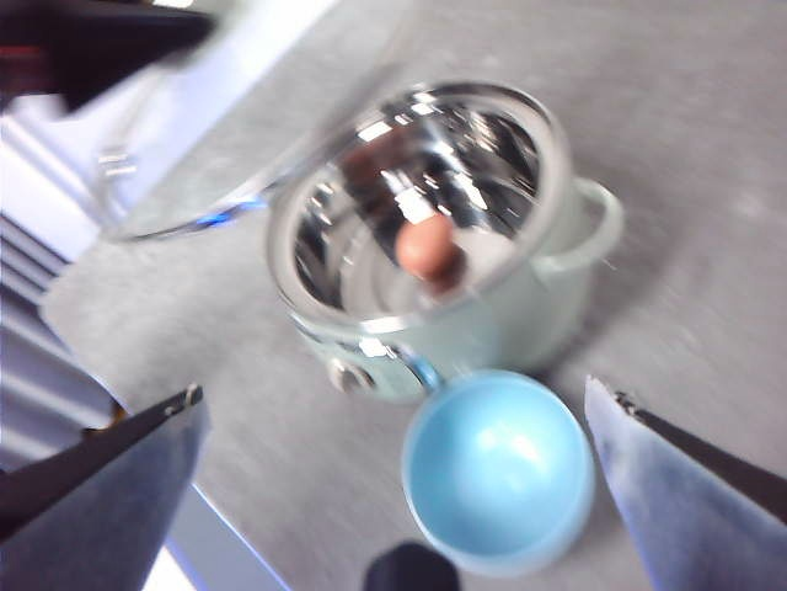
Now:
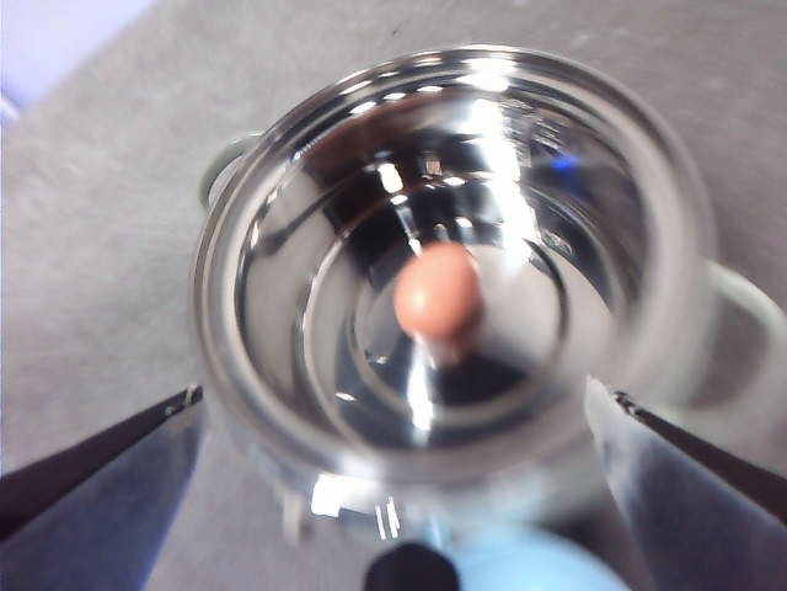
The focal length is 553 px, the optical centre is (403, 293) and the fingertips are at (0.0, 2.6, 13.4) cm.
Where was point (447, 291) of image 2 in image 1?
[431, 241]
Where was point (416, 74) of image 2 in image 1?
[391, 110]
